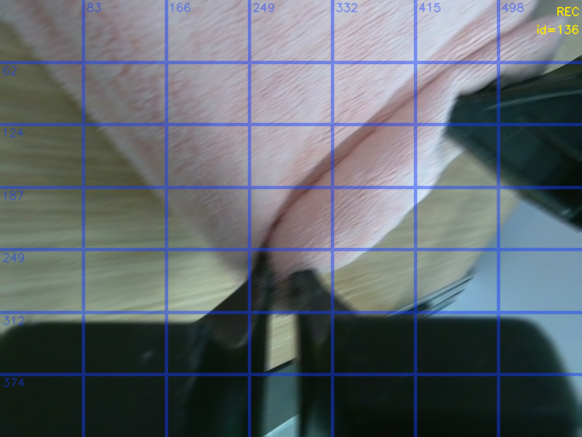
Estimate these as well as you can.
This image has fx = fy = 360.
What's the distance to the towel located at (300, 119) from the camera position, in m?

0.131

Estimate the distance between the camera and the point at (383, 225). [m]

0.156

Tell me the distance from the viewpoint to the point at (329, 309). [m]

0.090

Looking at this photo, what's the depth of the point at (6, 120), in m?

0.081

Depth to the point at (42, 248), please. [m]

0.103

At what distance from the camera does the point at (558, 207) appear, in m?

0.171

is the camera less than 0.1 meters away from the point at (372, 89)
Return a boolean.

False

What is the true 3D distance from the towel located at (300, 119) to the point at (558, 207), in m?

0.136

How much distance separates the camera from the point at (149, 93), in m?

0.090

